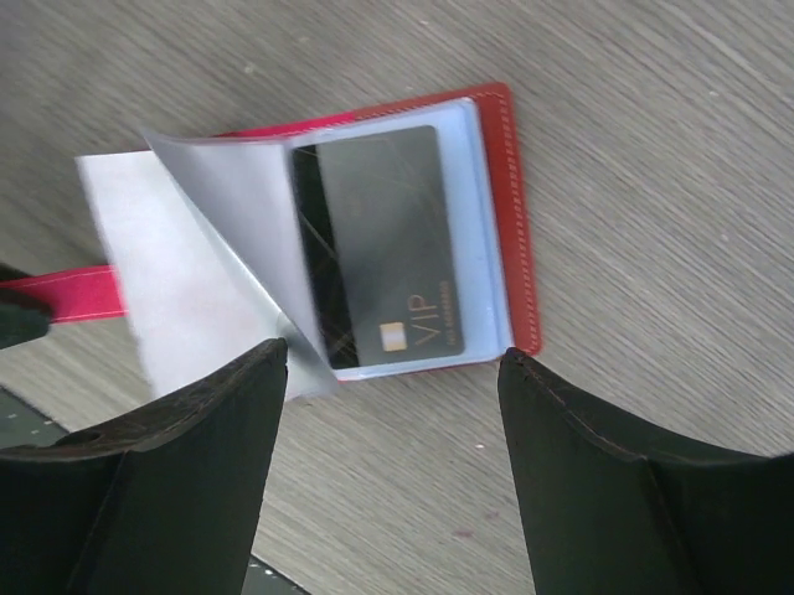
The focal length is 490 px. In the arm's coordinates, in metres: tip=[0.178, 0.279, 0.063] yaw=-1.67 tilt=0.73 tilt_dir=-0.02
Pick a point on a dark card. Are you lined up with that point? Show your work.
Dark card: at (401, 327)
Where the gripper would land if lowered vertically: (399, 329)
Offset right in the picture: about 0.001 m
Offset up in the picture: about 0.000 m
Picture right, in the arm's axes = (cos(yaw), sin(yaw)) = (cos(-1.67), sin(-1.67)) = (-0.099, -0.995)
Picture up, in the arm's axes = (-sin(yaw), cos(yaw)) = (0.995, -0.099)
Move = offset right * picture right + offset up * picture up = 0.001 * (-0.099, -0.995) + 0.000 * (0.995, -0.099) = (0.000, -0.001) m
New position = tip + move = (0.178, 0.279) + (0.000, -0.001) = (0.178, 0.278) m
Distance to move = sqrt(0.000^2 + (-0.001)^2) = 0.001 m
Lined up (within 0.02 m)? 0.001 < 0.02, so yes
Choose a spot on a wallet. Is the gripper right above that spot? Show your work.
Wallet: at (426, 203)
Where the gripper would land if lowered vertically: (399, 329)
Offset right in the picture: about 0.009 m
Offset up in the picture: about 0.047 m
Picture right, in the arm's axes = (cos(yaw), sin(yaw)) = (cos(-1.67), sin(-1.67)) = (-0.099, -0.995)
Picture up, in the arm's axes = (-sin(yaw), cos(yaw)) = (0.995, -0.099)
Move = offset right * picture right + offset up * picture up = 0.009 * (-0.099, -0.995) + 0.047 * (0.995, -0.099) = (0.046, -0.014) m
New position = tip + move = (0.178, 0.279) + (0.046, -0.014) = (0.224, 0.265) m
Distance to move = sqrt(0.046^2 + (-0.014)^2) = 0.048 m
Lined up (within 0.02 m)? 0.048 >= 0.02, so no
